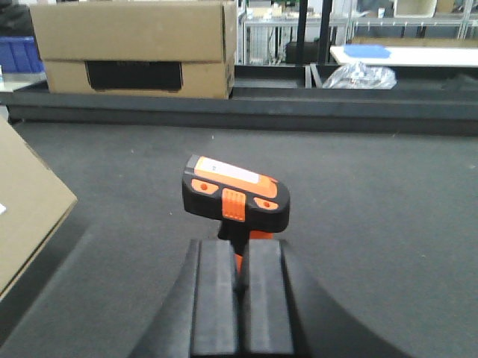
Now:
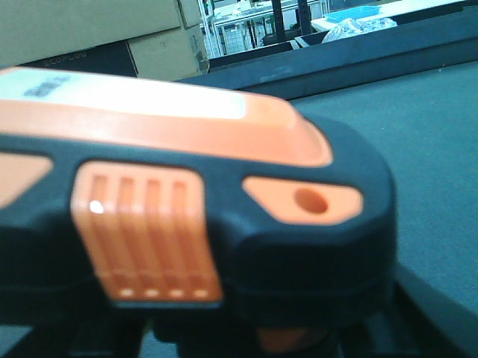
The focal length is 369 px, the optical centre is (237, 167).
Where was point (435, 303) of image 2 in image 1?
[279, 230]
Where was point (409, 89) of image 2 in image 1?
[367, 144]
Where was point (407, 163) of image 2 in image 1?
[338, 195]
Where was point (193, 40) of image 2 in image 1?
[227, 69]
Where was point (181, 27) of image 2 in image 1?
[221, 62]
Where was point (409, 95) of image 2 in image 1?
[365, 148]
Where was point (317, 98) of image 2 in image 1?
[305, 133]
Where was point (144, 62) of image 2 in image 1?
[189, 79]
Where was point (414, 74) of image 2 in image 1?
[376, 132]
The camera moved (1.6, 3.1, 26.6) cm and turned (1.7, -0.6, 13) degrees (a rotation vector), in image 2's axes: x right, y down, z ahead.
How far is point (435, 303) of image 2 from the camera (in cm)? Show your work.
In image 1: (279, 230)
Lens distortion: small
Without the rotation = (279, 230) rotated by (-1.7, 0.6, -13) degrees = (298, 230)
Disparity in x = 298 - 435 = -137 px
Pixels from centre = 298 - 237 = 61 px
Depth = (focal length * move right - pixels from centre * move ahead) / disparity = (369 * 1.6 - 61 * 26.6) / (-137) = (590.4 - 1622.6) / (-137) = -1032.2 / (-137) = 7.5 cm
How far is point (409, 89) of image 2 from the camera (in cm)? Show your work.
In image 1: (367, 144)
Lens distortion: small
Without the rotation = (367, 144) rotated by (-1.7, 0.6, -13) degrees = (364, 126)
Disparity in x = 364 - 409 = -45 px
Pixels from centre = 364 - 237 = 127 px
Depth = (focal length * move right - pixels from centre * move ahead) / disparity = (369 * 1.6 - 127 * 26.6) / (-45) = (590.4 - 3378.2) / (-45) = -2787.8 / (-45) = 62.0 cm
